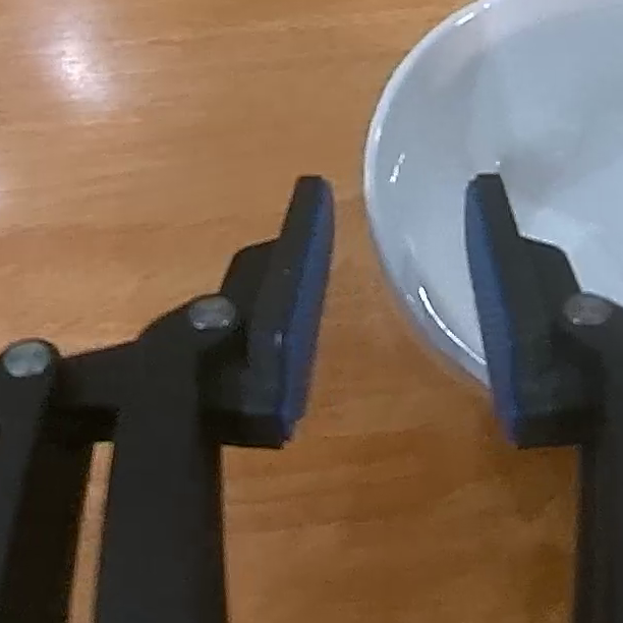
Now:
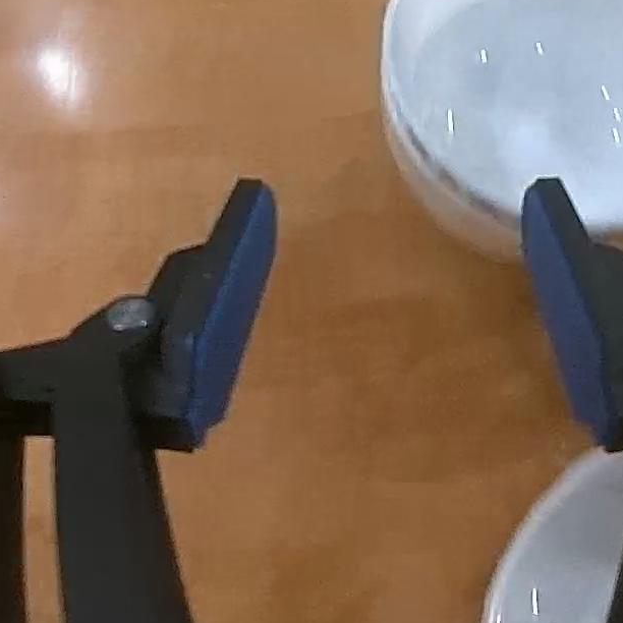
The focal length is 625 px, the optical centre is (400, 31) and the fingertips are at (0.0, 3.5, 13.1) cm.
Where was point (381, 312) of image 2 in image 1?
[379, 448]
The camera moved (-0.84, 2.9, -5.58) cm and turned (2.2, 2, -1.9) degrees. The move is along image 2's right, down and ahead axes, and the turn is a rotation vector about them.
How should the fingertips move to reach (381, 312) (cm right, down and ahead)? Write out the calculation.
Same point in image 1: (379, 448)
Lens distortion: too large to triangulate
Estimated depth ~ 20.6 cm
Right of the camera ~ -0.7 cm
Down from the camera ~ 10.0 cm
From the fingertips = (right, down, depth) - fingertips = (-0.7, 10.0, 20.6) - (0.0, 3.5, 13.1) = (-0.7, 6.5, 7.5) cm
Would closing now pinch that exact spot? no
